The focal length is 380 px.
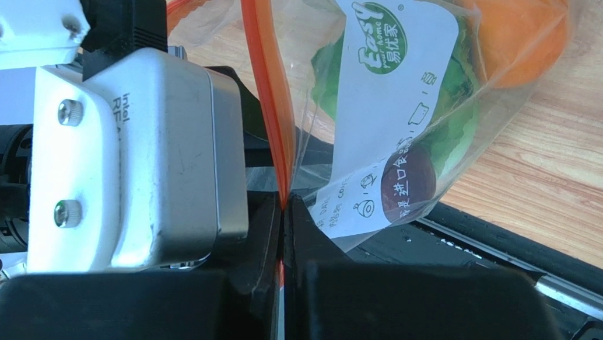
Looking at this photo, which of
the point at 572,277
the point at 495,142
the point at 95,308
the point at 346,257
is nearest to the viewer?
the point at 95,308

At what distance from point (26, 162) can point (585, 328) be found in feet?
1.490

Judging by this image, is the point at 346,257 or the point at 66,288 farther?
the point at 346,257

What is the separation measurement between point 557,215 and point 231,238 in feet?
1.116

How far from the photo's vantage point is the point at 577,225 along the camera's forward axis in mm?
330

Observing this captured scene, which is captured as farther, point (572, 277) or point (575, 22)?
point (572, 277)

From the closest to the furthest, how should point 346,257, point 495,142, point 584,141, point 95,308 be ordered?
point 95,308, point 346,257, point 584,141, point 495,142

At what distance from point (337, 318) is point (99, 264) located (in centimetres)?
7.2

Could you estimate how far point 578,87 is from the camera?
0.285 m

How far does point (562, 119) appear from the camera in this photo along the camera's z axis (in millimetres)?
300

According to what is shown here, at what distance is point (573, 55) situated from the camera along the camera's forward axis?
0.278 m

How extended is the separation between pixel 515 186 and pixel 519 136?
47 mm

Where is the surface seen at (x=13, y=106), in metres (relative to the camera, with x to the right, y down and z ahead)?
(-0.499, -0.110, 0.615)

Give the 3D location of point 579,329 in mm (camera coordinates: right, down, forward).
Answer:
(259, 149, 367)

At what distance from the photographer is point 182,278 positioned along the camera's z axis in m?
0.034

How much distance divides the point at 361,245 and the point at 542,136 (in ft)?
0.735

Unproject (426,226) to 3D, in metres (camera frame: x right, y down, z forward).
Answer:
(0.132, 0.060, 0.408)

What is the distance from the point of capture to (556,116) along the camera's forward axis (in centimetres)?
30.1

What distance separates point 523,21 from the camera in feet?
0.877

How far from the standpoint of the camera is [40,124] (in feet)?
0.324

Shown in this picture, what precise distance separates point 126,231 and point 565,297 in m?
0.412

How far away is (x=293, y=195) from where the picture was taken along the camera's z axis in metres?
0.137

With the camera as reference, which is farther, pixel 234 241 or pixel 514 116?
pixel 514 116
